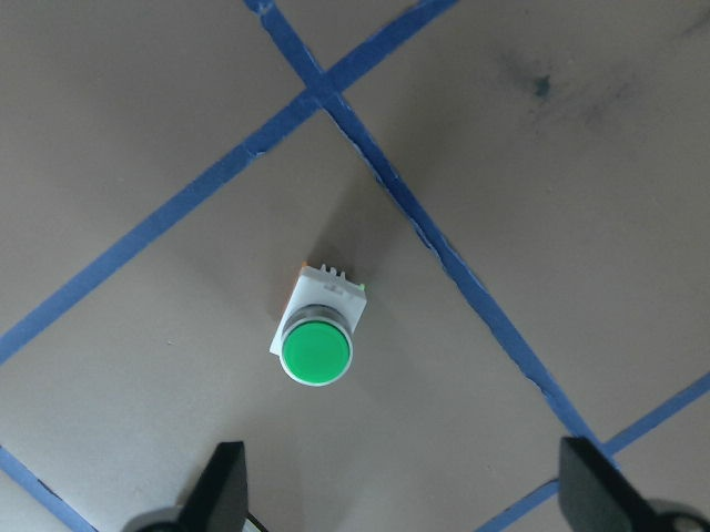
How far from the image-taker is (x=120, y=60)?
21.5 cm

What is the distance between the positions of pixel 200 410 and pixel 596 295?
20.5 centimetres

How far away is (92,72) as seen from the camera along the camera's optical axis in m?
0.216

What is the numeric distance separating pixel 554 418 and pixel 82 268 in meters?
0.245

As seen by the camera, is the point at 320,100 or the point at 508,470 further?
the point at 508,470

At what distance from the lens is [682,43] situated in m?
0.228

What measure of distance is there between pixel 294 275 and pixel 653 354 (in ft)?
0.618

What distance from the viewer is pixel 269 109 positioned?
0.224 meters

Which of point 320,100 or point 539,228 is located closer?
point 320,100

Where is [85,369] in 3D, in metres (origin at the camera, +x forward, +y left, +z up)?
(0.247, 0.133, -0.052)

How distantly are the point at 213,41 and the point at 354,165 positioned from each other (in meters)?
0.079

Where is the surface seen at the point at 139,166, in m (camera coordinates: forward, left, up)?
(0.226, 0.098, 0.042)

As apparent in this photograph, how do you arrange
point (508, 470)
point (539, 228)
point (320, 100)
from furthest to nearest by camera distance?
1. point (508, 470)
2. point (539, 228)
3. point (320, 100)

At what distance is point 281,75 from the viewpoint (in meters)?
0.221

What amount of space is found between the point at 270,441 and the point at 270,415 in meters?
0.015

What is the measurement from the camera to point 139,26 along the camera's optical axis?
21.3 cm

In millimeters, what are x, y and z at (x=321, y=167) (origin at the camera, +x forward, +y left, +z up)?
(231, 18, 43)

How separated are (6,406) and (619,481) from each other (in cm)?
26.8

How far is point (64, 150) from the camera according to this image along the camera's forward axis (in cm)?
22.2

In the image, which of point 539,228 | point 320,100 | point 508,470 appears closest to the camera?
point 320,100

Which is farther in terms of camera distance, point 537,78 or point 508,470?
point 508,470

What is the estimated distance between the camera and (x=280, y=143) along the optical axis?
0.746 ft

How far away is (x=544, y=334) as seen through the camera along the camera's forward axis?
25.8 cm
